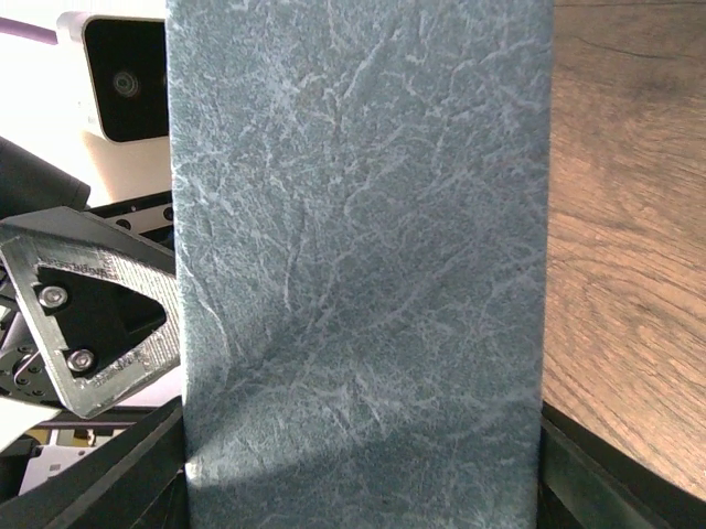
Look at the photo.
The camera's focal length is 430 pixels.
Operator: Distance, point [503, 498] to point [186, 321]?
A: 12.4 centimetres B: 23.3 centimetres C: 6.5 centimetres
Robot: C
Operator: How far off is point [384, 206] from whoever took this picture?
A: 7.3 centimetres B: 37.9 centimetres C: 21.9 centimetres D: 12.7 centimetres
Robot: A
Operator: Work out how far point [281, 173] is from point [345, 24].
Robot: 2.7 centimetres
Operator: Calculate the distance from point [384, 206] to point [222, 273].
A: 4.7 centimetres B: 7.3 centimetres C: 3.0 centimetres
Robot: C
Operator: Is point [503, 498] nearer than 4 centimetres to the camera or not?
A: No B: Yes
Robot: A
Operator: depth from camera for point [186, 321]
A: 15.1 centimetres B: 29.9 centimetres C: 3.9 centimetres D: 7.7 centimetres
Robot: D
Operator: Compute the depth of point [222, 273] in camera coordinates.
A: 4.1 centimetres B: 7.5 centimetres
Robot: B
